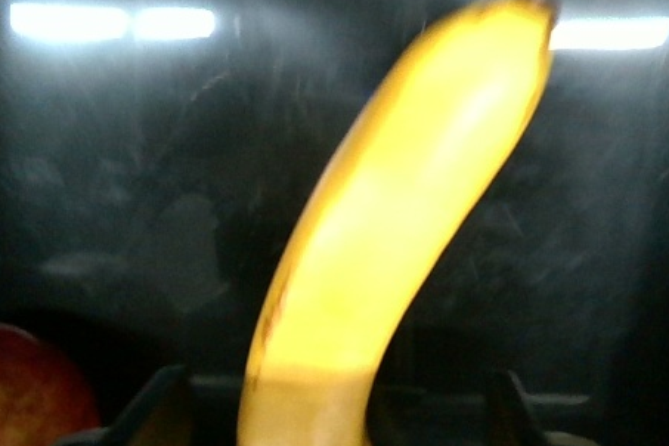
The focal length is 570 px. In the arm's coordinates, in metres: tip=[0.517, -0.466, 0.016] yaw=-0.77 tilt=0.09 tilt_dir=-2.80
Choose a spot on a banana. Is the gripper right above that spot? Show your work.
Banana: at (442, 124)
Where the gripper would land: (336, 407)
Error right in the picture ≈ 0.029 m
Error up in the picture ≈ 0.081 m
Picture right, in the arm's axes = (cos(yaw), sin(yaw)) = (cos(-0.77), sin(-0.77)) = (0.718, -0.696)
Picture up, in the arm's axes = (-sin(yaw), cos(yaw)) = (0.696, 0.718)
Move = error right · picture right + error up · picture up = 0.029 · (0.718, -0.696) + 0.081 · (0.696, 0.718) = (0.077, 0.038) m
Target = tip + move = (0.517, -0.466) + (0.077, 0.038) = (0.594, -0.428) m
Distance to move = √(0.077² + 0.038²) = 0.086 m
Lined up (within 0.02 m)? 0.086 ≥ 0.02, so no
